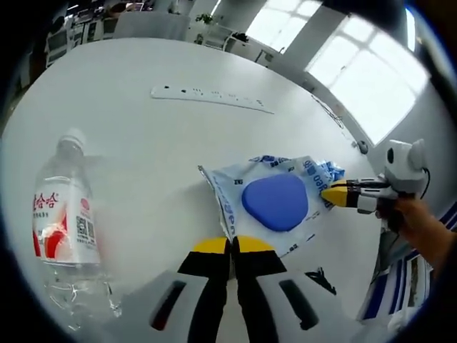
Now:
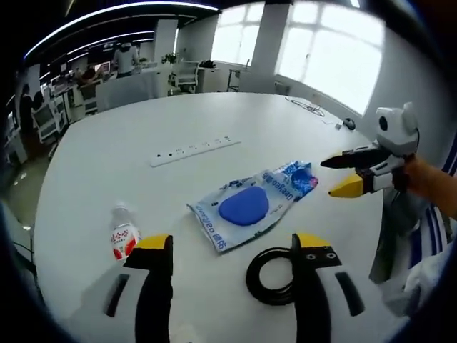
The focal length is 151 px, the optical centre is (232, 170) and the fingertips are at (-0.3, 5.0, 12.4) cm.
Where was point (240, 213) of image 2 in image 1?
[272, 209]
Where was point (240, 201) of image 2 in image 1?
[273, 191]
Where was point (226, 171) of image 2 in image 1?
[256, 139]
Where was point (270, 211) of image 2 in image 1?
[307, 217]
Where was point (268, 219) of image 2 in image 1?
[303, 228]
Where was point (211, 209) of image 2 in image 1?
[232, 190]
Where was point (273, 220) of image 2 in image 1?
[309, 233]
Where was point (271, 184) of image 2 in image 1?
[313, 178]
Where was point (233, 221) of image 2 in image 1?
[260, 220]
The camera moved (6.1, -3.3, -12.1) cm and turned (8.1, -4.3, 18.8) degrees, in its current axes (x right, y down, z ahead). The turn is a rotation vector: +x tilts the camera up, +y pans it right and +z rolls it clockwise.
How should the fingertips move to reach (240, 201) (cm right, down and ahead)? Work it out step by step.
Same point in image 1: (273, 191)
Lens distortion: small
Corrected for the turn = (273, 191) rotated by (-8.1, 4.3, -18.8) degrees = (295, 197)
Disparity in x = 295 - 240 = 55 px
Pixels from centre = 295 - 232 = 63 px
Depth = (focal length * move right - pixels from centre * move ahead) / disparity = (151 * 6.1 - 63 * (-12.1)) / 55 = (921.1 - (-762.3)) / 55 = 1683.4 / 55 = 30.6 cm
Right of the camera ~ 1.6 cm
Down from the camera ~ 6.5 cm
From the fingertips = (right, down, depth) - fingertips = (1.6, 6.5, 30.6) - (-0.3, 5.0, 12.4) = (1.9, 1.5, 18.2) cm
Would the fingertips close on that exact spot? no
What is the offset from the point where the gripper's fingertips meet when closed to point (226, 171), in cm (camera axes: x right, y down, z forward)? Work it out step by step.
Same point in image 1: (256, 139)
Lens distortion: small
Corrected for the turn = (256, 139) rotated by (-8.1, 4.3, -18.8) degrees = (259, 152)
Disparity in x = 259 - 226 = 33 px
Pixels from centre = 259 - 232 = 27 px
Depth = (focal length * move right - pixels from centre * move ahead) / disparity = (151 * 6.1 - 27 * (-12.1)) / 33 = (921.1 - (-326.7)) / 33 = 1247.8 / 33 = 37.8 cm
Right of the camera = (x - centre x) * depth / focal length = (226 - 232) * 37.8 / 151 = -1.5 cm
Down from the camera = (y - centre y) * depth / focal length = (171 - 170) * 37.8 / 151 = 0.3 cm
From the fingertips = (right, down, depth) - fingertips = (-1.5, 0.3, 37.8) - (-0.3, 5.0, 12.4) = (-1.2, -4.7, 25.4) cm
Would the fingertips close on that exact spot? no
